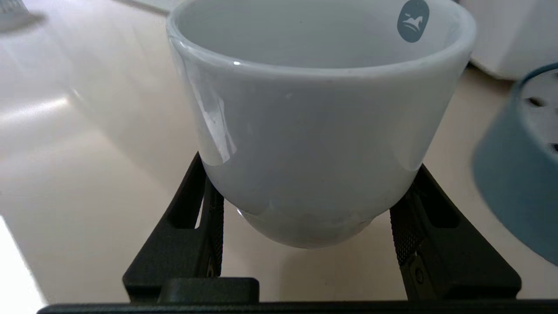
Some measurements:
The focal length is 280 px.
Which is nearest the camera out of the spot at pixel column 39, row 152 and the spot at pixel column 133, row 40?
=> spot at pixel column 39, row 152
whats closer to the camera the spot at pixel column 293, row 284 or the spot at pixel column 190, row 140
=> spot at pixel column 293, row 284
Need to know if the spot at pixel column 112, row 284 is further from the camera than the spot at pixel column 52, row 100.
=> no
